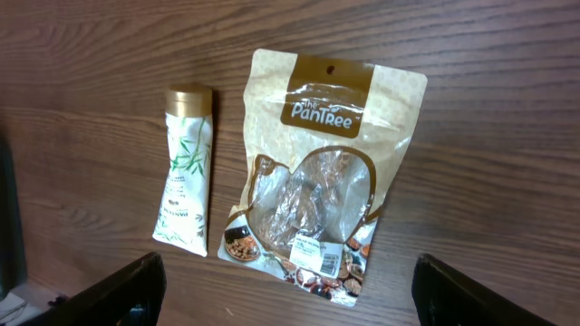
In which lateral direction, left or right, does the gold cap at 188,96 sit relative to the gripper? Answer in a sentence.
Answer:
The lateral correction needed for the gold cap at 188,96 is to the left.
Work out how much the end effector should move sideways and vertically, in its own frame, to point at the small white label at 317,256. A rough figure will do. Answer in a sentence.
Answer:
The alignment correction needed for the small white label at 317,256 in the gripper's frame is 1 in to the right and 5 in down.
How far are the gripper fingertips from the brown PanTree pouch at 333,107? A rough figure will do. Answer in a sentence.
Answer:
The Euclidean distance from the gripper fingertips to the brown PanTree pouch at 333,107 is 7 in.
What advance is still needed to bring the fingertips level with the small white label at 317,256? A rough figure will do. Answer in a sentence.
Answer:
In the pointing direction, the distance still to close between the jaws and the small white label at 317,256 is 6 in.
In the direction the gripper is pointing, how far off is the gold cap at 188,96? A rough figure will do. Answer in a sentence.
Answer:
The axial distance from the jaws to the gold cap at 188,96 is 9 in.
